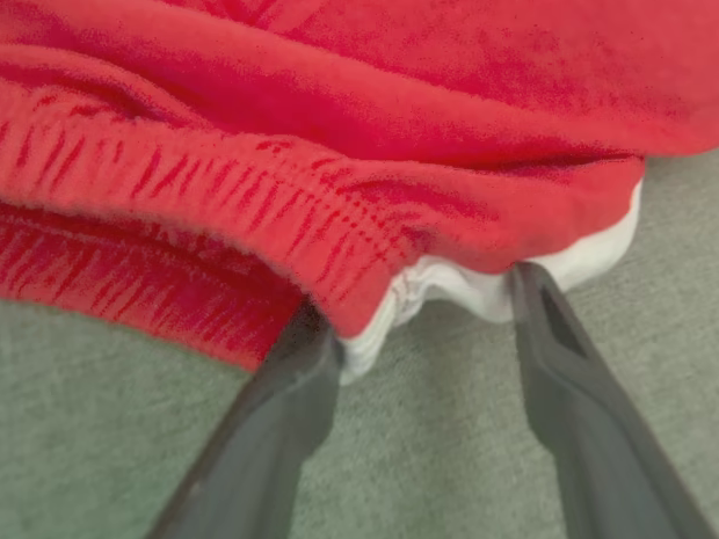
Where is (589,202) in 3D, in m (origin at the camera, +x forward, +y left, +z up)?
(0.124, -0.053, 0.016)

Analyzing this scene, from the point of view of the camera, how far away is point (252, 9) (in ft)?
0.443

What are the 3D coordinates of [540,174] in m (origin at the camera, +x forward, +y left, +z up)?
(0.133, -0.045, 0.023)

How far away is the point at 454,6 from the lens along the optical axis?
13.1 centimetres

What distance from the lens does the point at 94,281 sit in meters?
0.117

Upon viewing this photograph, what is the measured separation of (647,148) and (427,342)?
0.078 metres

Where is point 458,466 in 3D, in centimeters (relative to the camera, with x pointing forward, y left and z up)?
(11.8, -2.1, -4.2)

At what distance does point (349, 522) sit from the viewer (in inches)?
4.32

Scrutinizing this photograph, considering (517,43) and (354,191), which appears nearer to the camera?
(354,191)

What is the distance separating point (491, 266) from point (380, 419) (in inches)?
1.56

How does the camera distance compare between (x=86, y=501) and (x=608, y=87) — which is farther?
(x=608, y=87)

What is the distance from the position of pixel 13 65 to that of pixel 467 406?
116mm

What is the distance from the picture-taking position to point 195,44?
0.121m

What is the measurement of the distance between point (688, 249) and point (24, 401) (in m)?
0.166

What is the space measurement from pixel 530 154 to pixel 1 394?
12.1cm

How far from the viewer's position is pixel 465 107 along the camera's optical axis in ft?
0.421

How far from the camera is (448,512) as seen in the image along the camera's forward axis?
11.4cm

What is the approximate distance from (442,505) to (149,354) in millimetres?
67

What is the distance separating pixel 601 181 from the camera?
132 mm

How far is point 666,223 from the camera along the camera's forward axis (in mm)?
155

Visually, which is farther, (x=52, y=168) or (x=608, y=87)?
(x=608, y=87)
